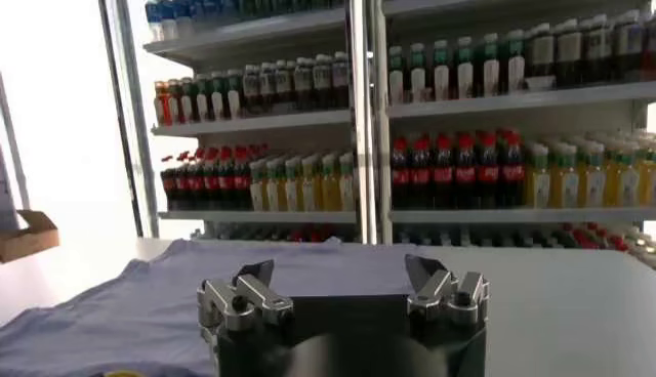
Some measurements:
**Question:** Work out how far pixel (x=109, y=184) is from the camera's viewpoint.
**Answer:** It's roughly 2.077 metres from the lens.

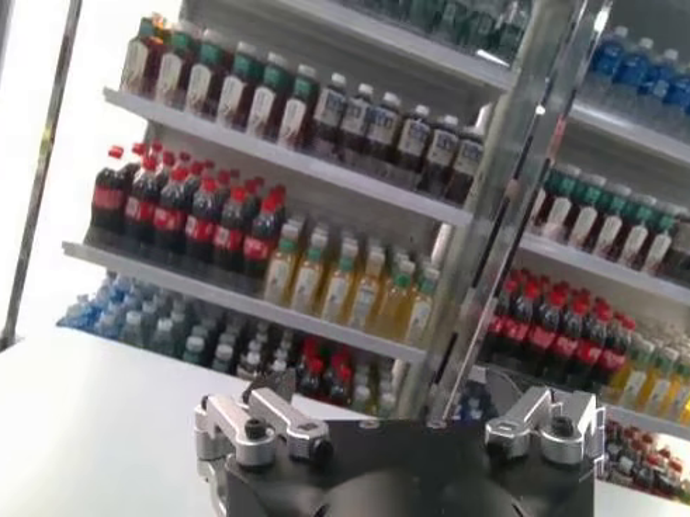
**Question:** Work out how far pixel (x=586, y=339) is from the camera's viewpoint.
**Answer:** It's roughly 1.178 metres from the lens.

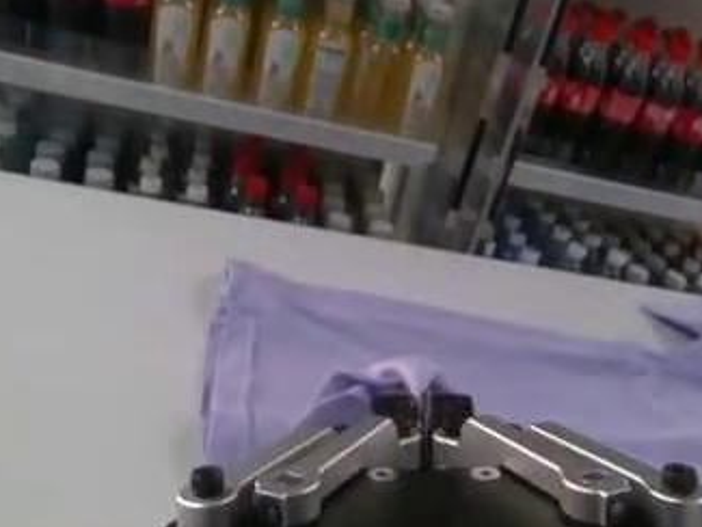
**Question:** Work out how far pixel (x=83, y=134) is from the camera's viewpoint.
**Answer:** It's roughly 1.150 metres from the lens.

